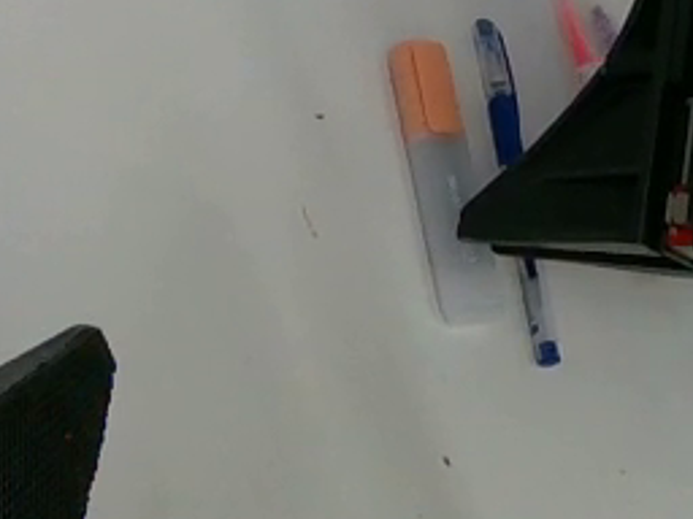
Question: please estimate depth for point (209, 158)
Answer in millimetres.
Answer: 384

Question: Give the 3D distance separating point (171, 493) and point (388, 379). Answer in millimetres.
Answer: 84

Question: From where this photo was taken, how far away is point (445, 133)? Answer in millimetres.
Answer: 405

